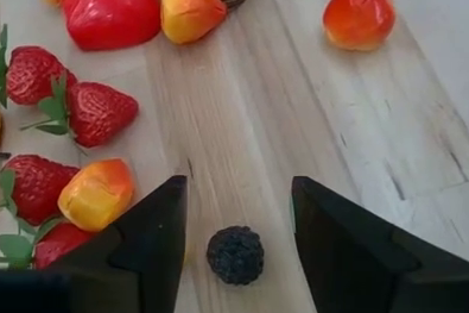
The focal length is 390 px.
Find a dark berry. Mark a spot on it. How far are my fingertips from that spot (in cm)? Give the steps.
Where the fingertips would meet: pixel (240, 190), depth ~ 10.9 cm
Dark berry: pixel (236, 255), depth ~ 14.6 cm
Forward = object depth - fingertip depth = 14.6 - 10.9 = 3.7 cm
Right of the fingertips ~ 0.2 cm
Down from the fingertips ~ 3.1 cm
Straight-line distance = sqrt(forward**2 + right**2 + down**2) = sqrt(3.7**2 + 0.2**2 + 3.1**2) = 4.8 cm
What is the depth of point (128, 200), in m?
0.17
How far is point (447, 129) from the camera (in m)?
0.17
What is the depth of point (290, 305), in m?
0.15
